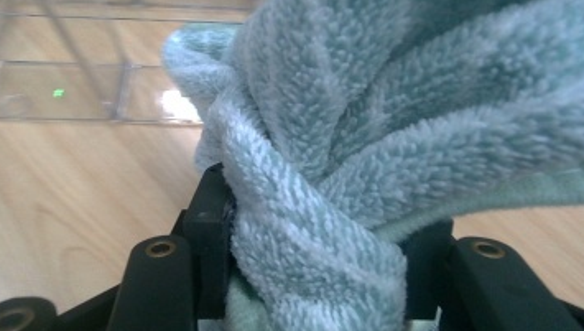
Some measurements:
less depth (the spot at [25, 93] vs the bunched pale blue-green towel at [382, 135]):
bunched pale blue-green towel at [382, 135]
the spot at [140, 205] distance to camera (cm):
18.9
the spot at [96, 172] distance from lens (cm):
19.3
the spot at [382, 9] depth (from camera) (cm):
5.7
